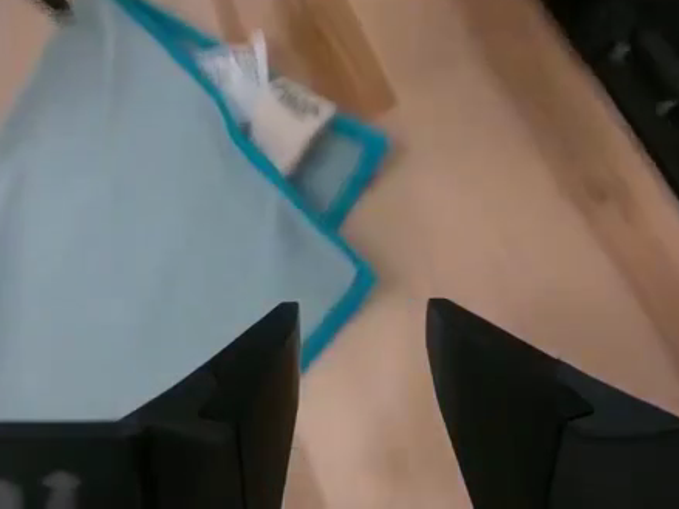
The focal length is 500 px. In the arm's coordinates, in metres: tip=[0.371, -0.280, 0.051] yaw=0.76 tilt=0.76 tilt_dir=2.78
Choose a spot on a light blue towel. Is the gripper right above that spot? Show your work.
Light blue towel: at (121, 237)
Spot straight below the gripper: (411, 345)
Gap right in the image ≈ -0.122 m
Gap up in the image ≈ 0.051 m
Image right, in the arm's axes = (cos(yaw), sin(yaw)) = (cos(0.76), sin(0.76)) = (0.725, 0.689)
Image up, in the arm's axes = (-sin(yaw), cos(yaw)) = (-0.689, 0.725)
Move = gap right * image right + gap up * image up = -0.122 * (0.725, 0.689) + 0.051 * (-0.689, 0.725) = (-0.124, -0.047) m
Goal = tip + move = (0.371, -0.280) + (-0.124, -0.047) = (0.247, -0.327) m
Distance to move = sqrt((-0.124)^2 + (-0.047)^2) = 0.133 m
Lined up (within 0.02 m)? 0.133 >= 0.02, so no
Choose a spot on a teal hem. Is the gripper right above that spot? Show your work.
Teal hem: at (146, 14)
Spot straight below the gripper: (411, 345)
Gap right in the image ≈ -0.116 m
Gap up in the image ≈ 0.161 m
Image right, in the arm's axes = (cos(yaw), sin(yaw)) = (cos(0.76), sin(0.76)) = (0.725, 0.689)
Image up, in the arm's axes = (-sin(yaw), cos(yaw)) = (-0.689, 0.725)
Move = gap right * image right + gap up * image up = -0.116 * (0.725, 0.689) + 0.161 * (-0.689, 0.725) = (-0.195, 0.037) m
Goal = tip + move = (0.371, -0.280) + (-0.195, 0.037) = (0.176, -0.243) m
Distance to move = sqrt((-0.195)^2 + 0.037^2) = 0.198 m
Lined up (within 0.02 m)? 0.198 >= 0.02, so no
